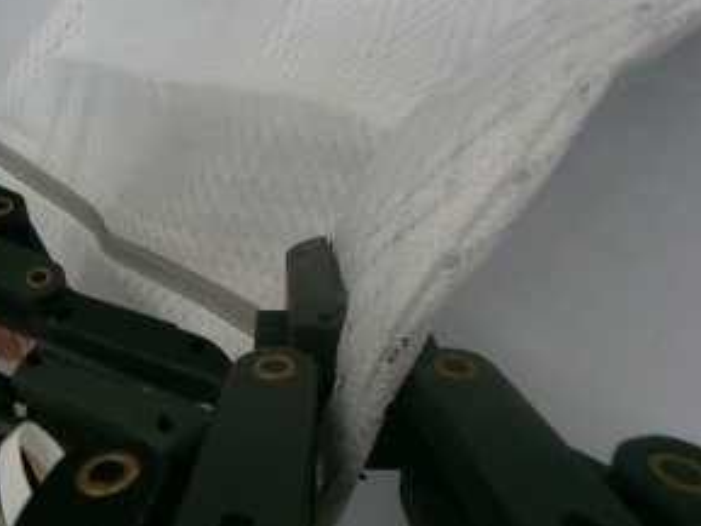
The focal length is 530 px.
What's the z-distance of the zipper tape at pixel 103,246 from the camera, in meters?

0.204

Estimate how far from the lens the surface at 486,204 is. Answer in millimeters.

78

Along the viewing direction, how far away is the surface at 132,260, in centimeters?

19.3

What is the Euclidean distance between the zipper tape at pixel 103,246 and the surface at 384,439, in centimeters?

16.7

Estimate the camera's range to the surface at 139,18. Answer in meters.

0.267

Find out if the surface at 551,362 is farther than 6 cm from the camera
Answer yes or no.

Yes.

